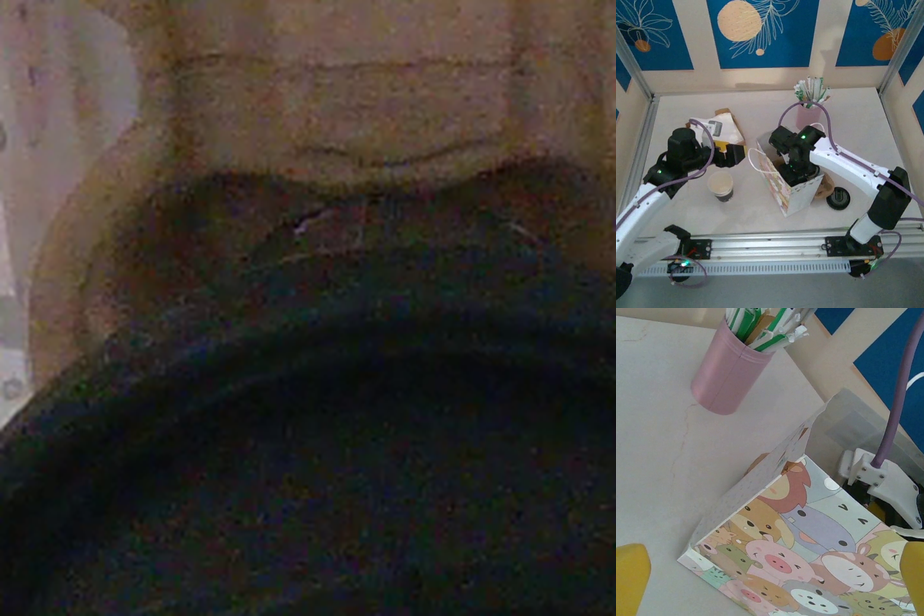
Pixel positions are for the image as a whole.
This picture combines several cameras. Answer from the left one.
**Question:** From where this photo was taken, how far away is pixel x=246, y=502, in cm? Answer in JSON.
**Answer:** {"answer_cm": 7.9}

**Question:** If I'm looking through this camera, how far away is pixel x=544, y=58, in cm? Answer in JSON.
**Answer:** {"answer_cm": 17.0}

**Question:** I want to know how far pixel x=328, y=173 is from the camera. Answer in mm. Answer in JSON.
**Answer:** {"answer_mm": 179}

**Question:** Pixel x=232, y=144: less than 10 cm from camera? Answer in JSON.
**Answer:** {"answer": false}

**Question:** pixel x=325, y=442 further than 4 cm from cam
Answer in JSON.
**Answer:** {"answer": true}

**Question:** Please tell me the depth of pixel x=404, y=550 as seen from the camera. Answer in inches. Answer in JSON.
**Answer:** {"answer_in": 2.8}

